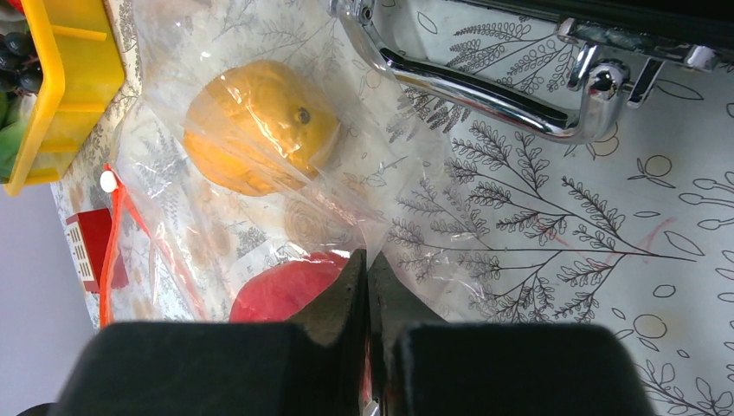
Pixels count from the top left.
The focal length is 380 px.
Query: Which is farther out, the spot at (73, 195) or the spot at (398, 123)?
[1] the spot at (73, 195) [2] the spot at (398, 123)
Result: [1] the spot at (73, 195)
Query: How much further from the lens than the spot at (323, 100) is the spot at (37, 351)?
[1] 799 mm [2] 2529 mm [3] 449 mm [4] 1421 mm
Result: [3] 449 mm
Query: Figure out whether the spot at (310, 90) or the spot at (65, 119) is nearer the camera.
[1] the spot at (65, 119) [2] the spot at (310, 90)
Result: [2] the spot at (310, 90)
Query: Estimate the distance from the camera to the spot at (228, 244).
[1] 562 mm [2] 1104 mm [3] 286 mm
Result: [3] 286 mm
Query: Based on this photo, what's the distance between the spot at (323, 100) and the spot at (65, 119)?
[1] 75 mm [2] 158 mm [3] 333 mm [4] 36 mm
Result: [3] 333 mm
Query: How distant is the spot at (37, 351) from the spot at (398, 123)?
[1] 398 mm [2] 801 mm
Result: [2] 801 mm
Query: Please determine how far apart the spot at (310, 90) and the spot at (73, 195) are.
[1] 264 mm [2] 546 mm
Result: [2] 546 mm
